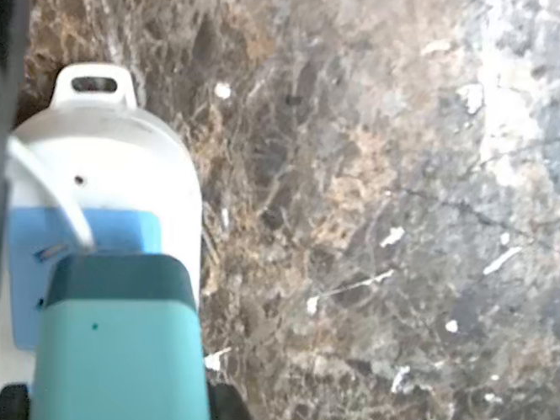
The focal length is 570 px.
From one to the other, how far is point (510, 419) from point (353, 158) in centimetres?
8.5

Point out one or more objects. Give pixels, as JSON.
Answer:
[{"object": "teal plug", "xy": [117, 366]}]

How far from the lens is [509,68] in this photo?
0.149 meters

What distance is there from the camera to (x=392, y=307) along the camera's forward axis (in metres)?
0.171

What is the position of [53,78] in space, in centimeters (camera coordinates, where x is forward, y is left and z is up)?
(13.0, 5.6, 3.0)

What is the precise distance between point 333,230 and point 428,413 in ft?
0.194

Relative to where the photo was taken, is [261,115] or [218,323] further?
[218,323]

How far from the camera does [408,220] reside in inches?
6.35

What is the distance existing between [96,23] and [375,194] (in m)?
0.081

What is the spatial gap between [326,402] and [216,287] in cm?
4.5

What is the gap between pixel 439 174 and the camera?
0.157m

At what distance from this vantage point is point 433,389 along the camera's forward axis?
183 millimetres

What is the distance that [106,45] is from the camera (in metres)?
0.130

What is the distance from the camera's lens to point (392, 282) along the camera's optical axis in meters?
0.168

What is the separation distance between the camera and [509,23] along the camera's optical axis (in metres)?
0.145

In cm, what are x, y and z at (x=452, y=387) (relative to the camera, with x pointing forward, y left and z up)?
(18.3, -4.3, -4.3)
